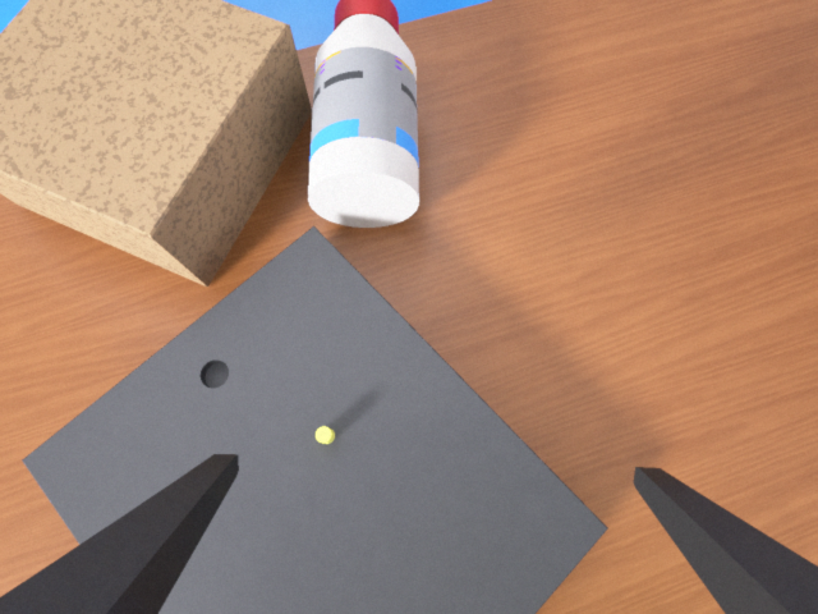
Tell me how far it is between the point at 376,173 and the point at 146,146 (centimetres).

8.2

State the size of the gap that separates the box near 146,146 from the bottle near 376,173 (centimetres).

0.5

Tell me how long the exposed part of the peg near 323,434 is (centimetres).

0.9

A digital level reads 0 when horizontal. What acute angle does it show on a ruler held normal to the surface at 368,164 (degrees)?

82

